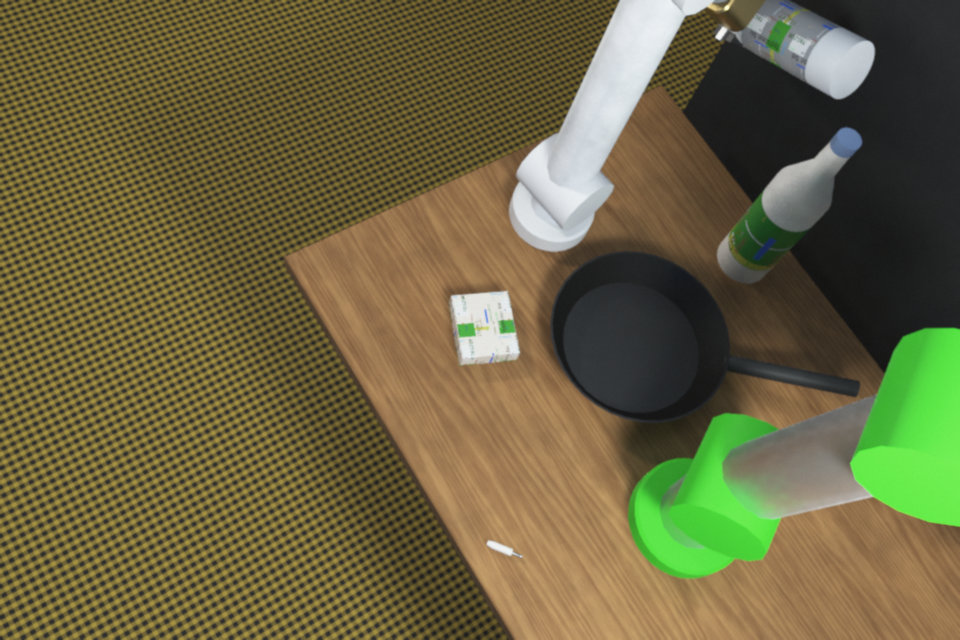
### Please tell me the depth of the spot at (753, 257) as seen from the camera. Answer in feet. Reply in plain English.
The depth is 4.3 ft.

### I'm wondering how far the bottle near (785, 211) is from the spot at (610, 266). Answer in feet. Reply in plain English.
Approximately 0.8 ft.

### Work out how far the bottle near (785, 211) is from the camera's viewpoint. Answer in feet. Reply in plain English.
The camera is 4.0 ft from the bottle near (785, 211).

